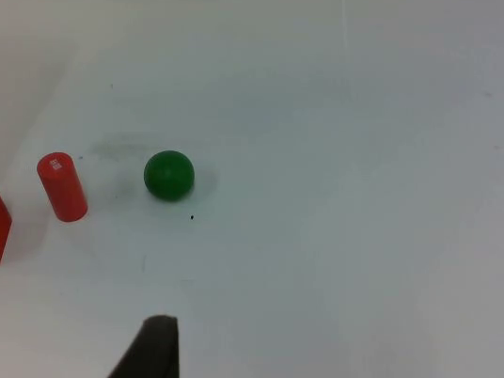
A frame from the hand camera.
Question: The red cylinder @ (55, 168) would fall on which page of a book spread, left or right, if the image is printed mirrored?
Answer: right

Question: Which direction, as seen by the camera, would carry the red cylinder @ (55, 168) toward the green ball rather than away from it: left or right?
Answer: right

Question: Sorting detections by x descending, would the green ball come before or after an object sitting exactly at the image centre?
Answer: after

